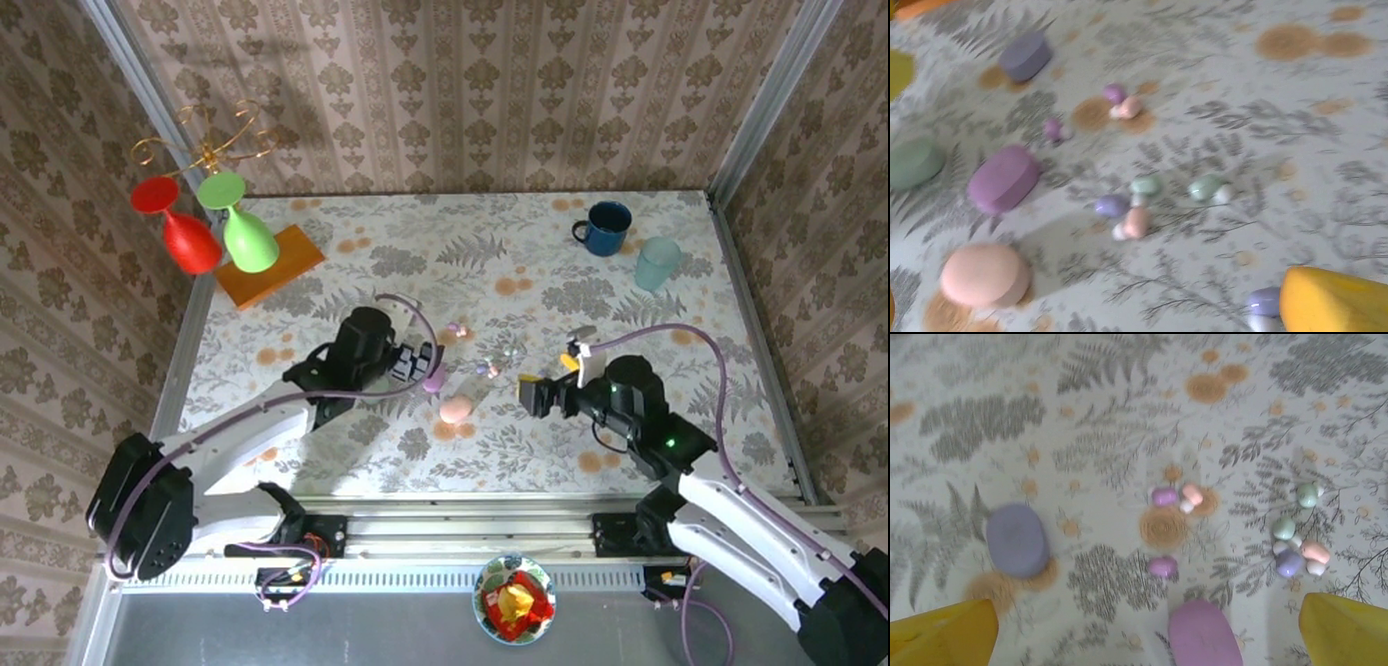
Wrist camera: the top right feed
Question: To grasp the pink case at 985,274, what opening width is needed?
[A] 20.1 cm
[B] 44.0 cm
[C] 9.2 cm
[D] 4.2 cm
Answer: [D]

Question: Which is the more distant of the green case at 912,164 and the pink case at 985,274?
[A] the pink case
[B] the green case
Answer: [B]

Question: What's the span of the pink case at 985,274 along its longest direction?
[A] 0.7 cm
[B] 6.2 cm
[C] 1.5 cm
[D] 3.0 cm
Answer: [B]

